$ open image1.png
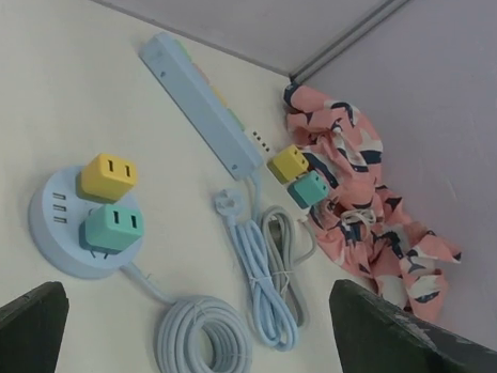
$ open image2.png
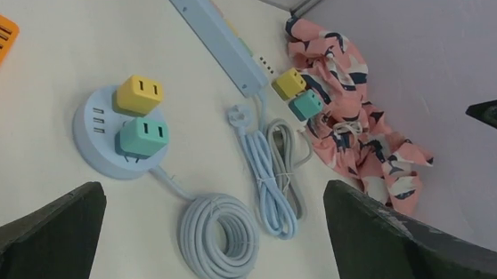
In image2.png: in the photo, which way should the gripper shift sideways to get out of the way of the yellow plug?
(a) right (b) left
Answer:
a
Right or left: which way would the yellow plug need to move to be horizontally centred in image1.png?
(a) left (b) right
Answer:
b
